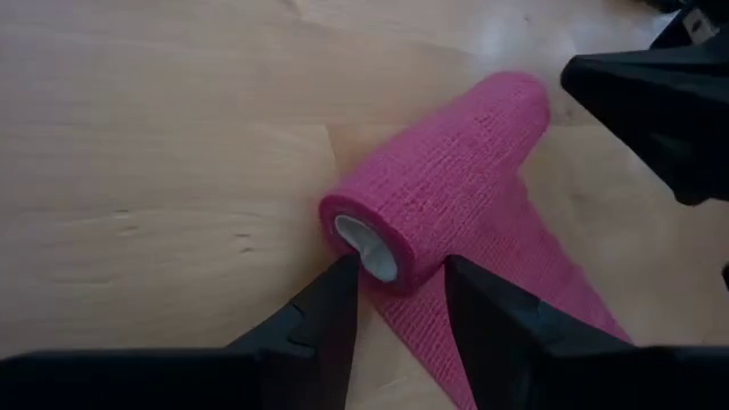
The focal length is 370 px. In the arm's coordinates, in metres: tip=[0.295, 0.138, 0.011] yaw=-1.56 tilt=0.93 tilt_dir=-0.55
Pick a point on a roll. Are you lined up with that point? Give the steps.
Roll: pixel (431, 203)
Spot straight below the gripper: (401, 272)
Gap right in the image: about -0.001 m
Gap up in the image: about 0.016 m
Image right, in the arm's axes = (cos(yaw), sin(yaw)) = (cos(-1.56), sin(-1.56)) = (0.011, -1.000)
Image up, in the arm's axes = (-sin(yaw), cos(yaw)) = (1.000, 0.011)
Move = gap right * image right + gap up * image up = -0.001 * (0.011, -1.000) + 0.016 * (1.000, 0.011) = (0.016, 0.001) m
New position = tip + move = (0.295, 0.138) + (0.016, 0.001) = (0.311, 0.139) m
Distance to move = sqrt(0.016^2 + 0.001^2) = 0.016 m
Lined up (within 0.02 m)? 0.016 < 0.02, so yes
